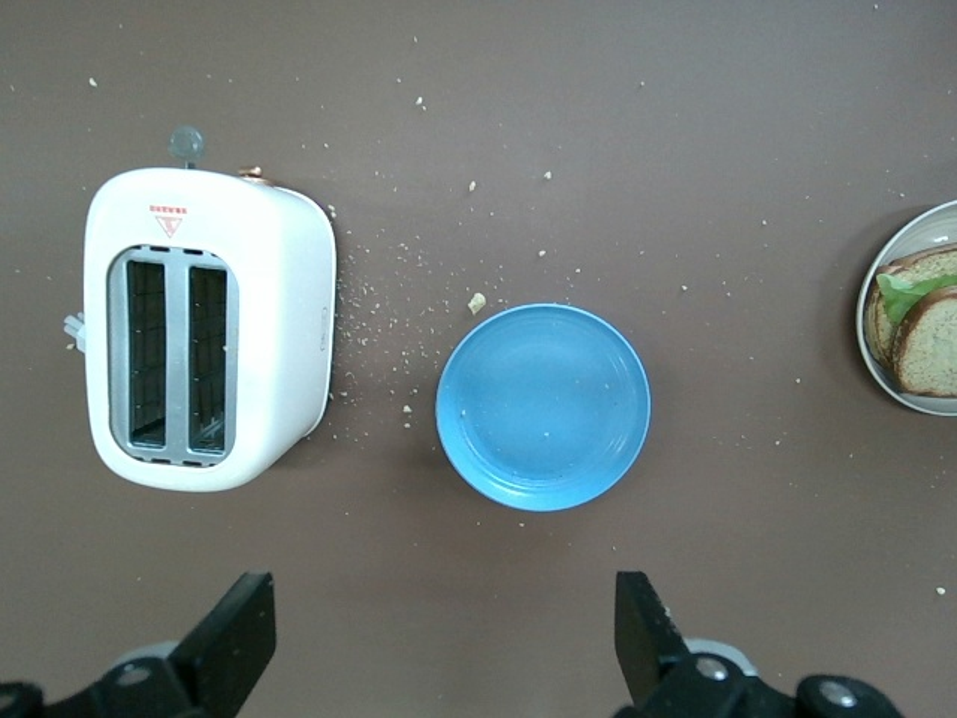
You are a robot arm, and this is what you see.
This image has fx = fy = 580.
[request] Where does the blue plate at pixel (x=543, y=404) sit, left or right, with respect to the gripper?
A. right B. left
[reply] A
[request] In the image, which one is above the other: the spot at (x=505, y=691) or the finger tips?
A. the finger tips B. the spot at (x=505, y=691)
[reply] A
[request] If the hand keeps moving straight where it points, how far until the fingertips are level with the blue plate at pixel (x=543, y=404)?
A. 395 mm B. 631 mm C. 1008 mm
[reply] A
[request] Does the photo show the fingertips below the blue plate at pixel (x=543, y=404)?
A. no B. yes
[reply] B
